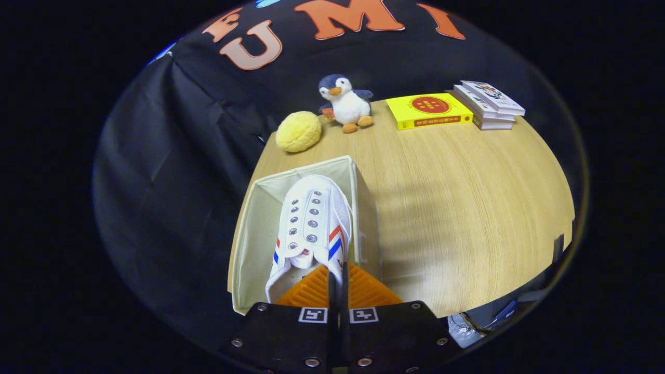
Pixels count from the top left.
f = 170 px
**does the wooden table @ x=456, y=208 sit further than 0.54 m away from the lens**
no

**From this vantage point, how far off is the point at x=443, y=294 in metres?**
about 0.207 m

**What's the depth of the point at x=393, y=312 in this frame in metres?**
about 0.062 m

